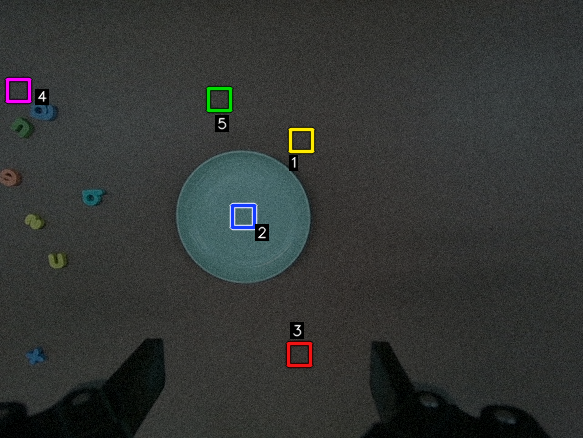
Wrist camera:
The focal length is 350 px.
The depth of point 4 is 521mm.
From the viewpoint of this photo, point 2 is 541mm away.
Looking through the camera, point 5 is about 519mm away.
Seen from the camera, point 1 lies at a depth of 527mm.
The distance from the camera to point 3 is 584mm.
